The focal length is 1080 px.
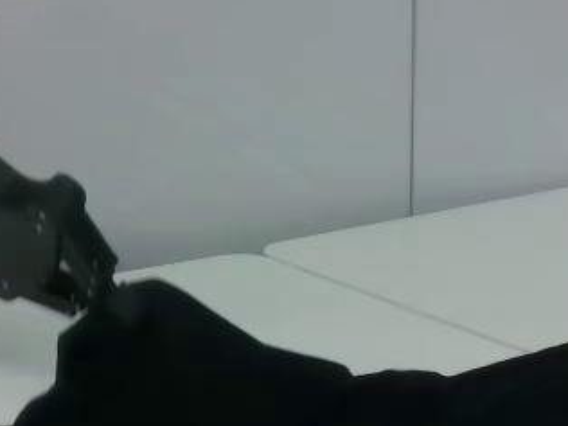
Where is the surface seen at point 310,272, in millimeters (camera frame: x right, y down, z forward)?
(20, 45, 819)

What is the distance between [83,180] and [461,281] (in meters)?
0.296

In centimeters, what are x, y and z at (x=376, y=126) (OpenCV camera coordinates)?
(8.1, -7.6, 97.2)

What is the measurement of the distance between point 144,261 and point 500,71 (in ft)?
1.263

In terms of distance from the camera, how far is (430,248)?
0.880 meters

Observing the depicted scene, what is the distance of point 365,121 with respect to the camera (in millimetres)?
963

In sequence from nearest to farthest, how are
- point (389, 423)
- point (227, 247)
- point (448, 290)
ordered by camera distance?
point (389, 423) → point (448, 290) → point (227, 247)

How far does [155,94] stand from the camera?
85.4cm

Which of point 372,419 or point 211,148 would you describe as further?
point 211,148

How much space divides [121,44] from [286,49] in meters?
0.146

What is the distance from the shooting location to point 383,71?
0.961 m

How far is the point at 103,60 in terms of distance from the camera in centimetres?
82.5

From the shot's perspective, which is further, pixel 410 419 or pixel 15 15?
pixel 15 15

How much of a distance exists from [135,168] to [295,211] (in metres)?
0.159

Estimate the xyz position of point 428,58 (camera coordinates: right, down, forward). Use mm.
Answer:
(127, -136, 982)

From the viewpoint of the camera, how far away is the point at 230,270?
831mm

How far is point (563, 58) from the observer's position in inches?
41.96

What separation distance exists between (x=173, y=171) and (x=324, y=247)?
5.44 inches

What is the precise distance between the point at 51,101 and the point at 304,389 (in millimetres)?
373

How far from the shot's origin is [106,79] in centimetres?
83.1

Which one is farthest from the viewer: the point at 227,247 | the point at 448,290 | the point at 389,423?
the point at 227,247

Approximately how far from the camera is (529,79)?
41.36 inches

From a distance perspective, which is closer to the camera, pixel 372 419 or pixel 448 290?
pixel 372 419
